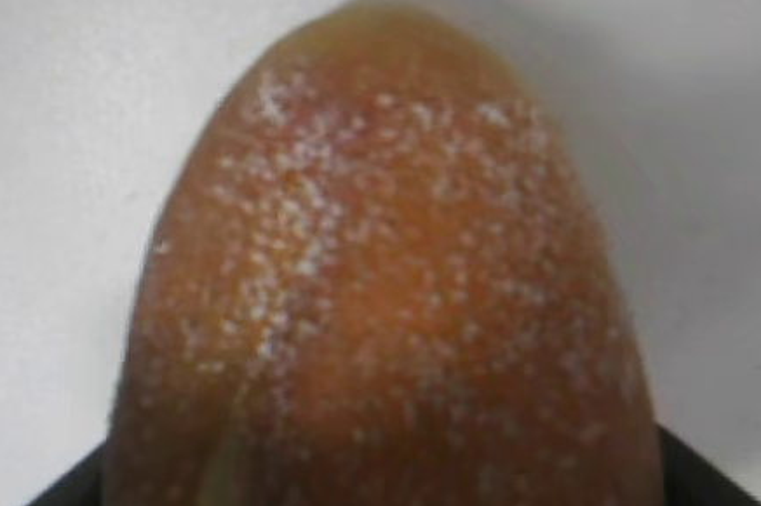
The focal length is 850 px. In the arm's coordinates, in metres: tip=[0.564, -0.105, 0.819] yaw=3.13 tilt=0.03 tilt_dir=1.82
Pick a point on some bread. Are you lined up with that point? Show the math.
Bread: at (385, 353)
Going straight down, the gripper lands at: (381, 480)
Gap right in the image ≈ 0.000 m
Gap up in the image ≈ 0.037 m
Image right, in the arm's axes = (cos(yaw), sin(yaw)) = (cos(3.13), sin(3.13)) = (-1.000, 0.012)
Image up, in the arm's axes = (-sin(yaw), cos(yaw)) = (-0.012, -1.000)
Move = gap right × image right + gap up × image up = 0.000 × (-1.000, 0.012) + 0.037 × (-0.012, -1.000) = (0.000, -0.037) m
Goal = tip + move = (0.564, -0.105) + (0.000, -0.037) = (0.564, -0.142) m
Length of the move = √(0.000² + (-0.037)²) = 0.037 m
Lined up (within 0.02 m)? 0.037 ≥ 0.02, so no
